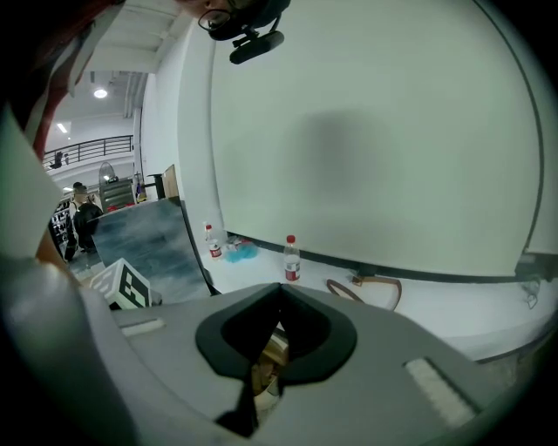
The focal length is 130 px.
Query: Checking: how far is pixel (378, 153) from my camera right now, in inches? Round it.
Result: 13 in
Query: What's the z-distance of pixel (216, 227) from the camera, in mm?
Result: 854 mm
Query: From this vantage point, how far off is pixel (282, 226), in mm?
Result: 606 mm
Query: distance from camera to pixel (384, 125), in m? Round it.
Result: 0.28 m
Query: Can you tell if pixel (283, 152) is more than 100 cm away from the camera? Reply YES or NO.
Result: NO
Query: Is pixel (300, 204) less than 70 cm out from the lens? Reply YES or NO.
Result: YES
